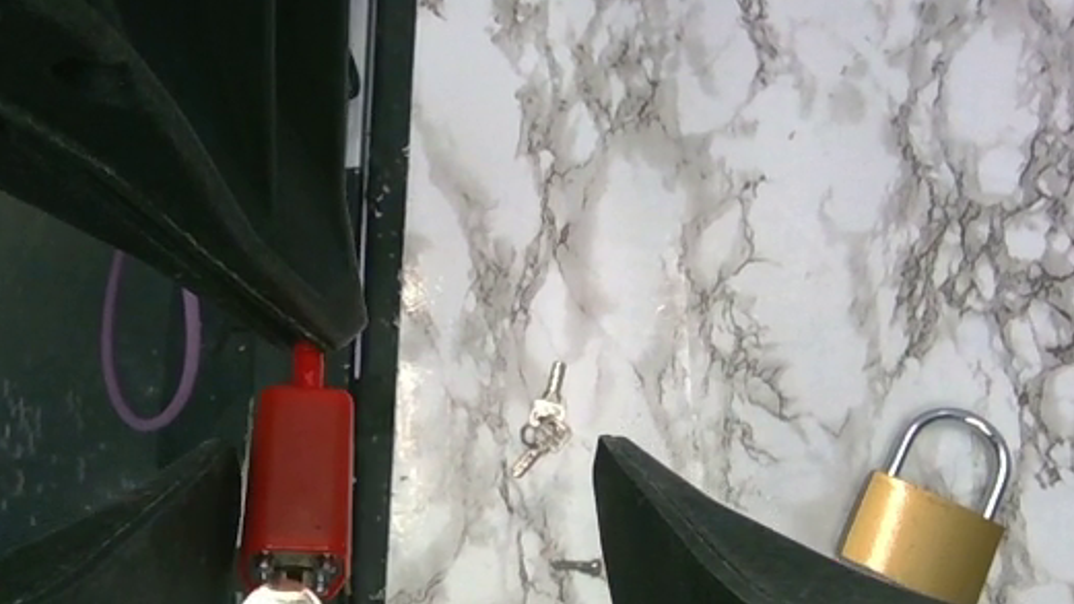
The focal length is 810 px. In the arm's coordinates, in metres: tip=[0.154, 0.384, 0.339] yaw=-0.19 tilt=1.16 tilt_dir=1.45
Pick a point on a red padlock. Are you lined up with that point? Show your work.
Red padlock: pixel (299, 483)
Where the gripper would land if lowered straight down: (526, 542)
Error right in the picture ≈ -0.017 m
Error up in the picture ≈ -0.007 m, ignoring height (the point only appears above the landing spot because of the viewpoint)
Picture right, in the arm's axes = (cos(yaw), sin(yaw)) = (cos(-0.19), sin(-0.19)) = (0.982, -0.189)
Picture up, in the arm's axes = (-sin(yaw), cos(yaw)) = (0.189, 0.982)
Move = error right × picture right + error up × picture up = -0.017 × (0.982, -0.189) + (-0.007) × (0.189, 0.982) = (-0.018, -0.004) m
Goal = tip + move = (0.154, 0.384) + (-0.018, -0.004) = (0.136, 0.380) m
Length of the move = √((-0.018)² + (-0.004)²) = 0.018 m
Lined up (within 0.02 m)? 0.018 < 0.02, so yes
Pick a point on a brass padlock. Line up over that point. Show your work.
Brass padlock: pixel (930, 545)
Where the gripper would land if lowered straight down: (526, 542)
Error right in the picture ≈ 0.206 m
Error up in the picture ≈ -0.007 m
Picture right, in the arm's axes = (cos(yaw), sin(yaw)) = (cos(-0.19), sin(-0.19)) = (0.982, -0.189)
Picture up, in the arm's axes = (-sin(yaw), cos(yaw)) = (0.189, 0.982)
Move = error right × picture right + error up × picture up = 0.206 × (0.982, -0.189) + (-0.007) × (0.189, 0.982) = (0.201, -0.046) m
Goal = tip + move = (0.154, 0.384) + (0.201, -0.046) = (0.355, 0.338) m
Length of the move = √(0.201² + (-0.046)²) = 0.206 m
Lined up before the move (within 0.02 m)? 0.206 ≥ 0.02, so no
